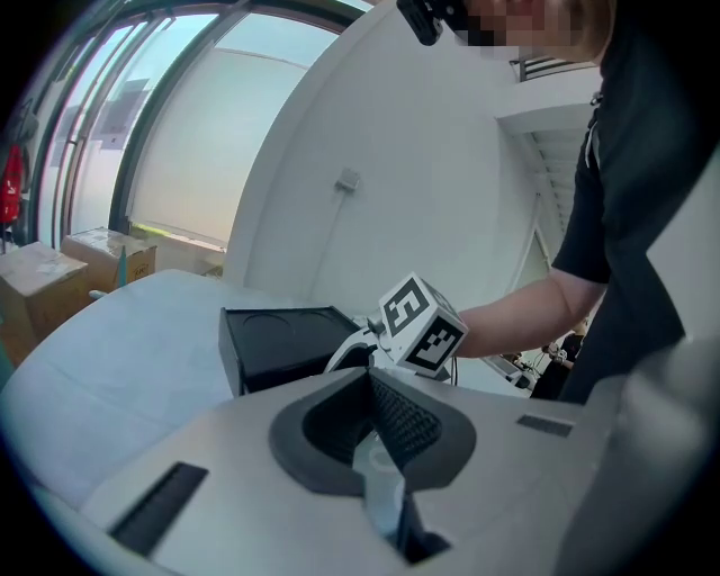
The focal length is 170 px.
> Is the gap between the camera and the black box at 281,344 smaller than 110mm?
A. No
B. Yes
A.
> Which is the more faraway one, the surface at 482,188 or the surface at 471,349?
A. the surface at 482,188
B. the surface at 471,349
A.
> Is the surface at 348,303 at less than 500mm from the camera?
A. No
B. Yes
A.
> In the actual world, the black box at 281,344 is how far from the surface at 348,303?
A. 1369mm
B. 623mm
B.
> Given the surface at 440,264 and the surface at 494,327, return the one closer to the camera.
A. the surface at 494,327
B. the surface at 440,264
A.
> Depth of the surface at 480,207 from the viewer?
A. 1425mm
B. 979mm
B.
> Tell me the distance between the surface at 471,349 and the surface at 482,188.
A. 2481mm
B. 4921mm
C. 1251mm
C.
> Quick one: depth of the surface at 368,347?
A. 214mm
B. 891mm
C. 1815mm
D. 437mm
A.
